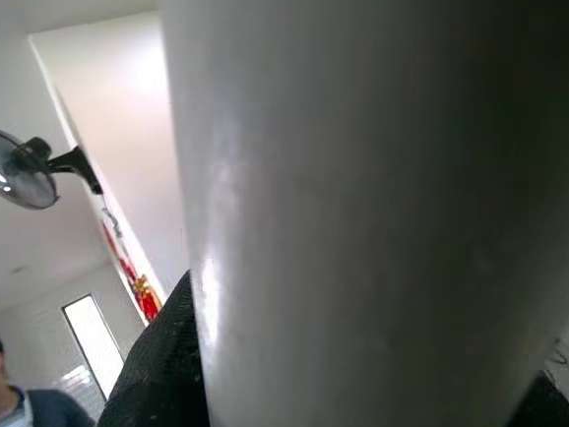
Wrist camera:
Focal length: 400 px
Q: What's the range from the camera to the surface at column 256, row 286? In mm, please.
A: 55 mm
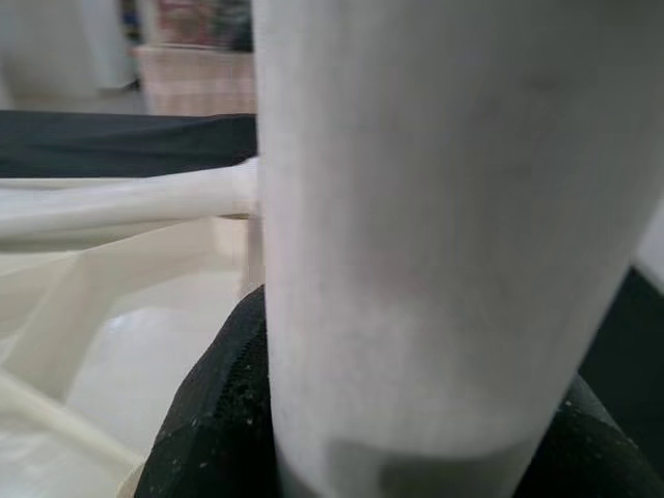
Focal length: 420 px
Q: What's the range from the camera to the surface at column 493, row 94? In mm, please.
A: 39 mm
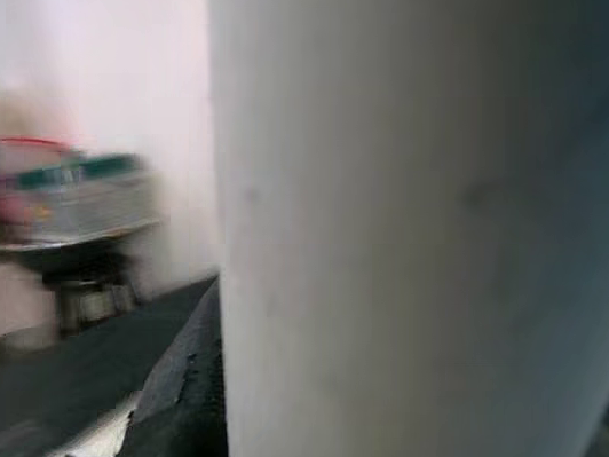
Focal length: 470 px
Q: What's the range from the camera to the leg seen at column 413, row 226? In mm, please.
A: 49 mm
